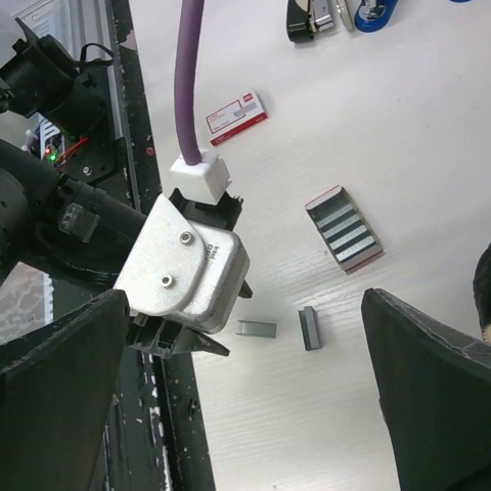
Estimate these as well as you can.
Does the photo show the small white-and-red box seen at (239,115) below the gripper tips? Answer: nope
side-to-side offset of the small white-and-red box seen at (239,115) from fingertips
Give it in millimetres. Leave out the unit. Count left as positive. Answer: +8
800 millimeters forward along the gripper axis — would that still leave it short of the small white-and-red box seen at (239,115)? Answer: nope
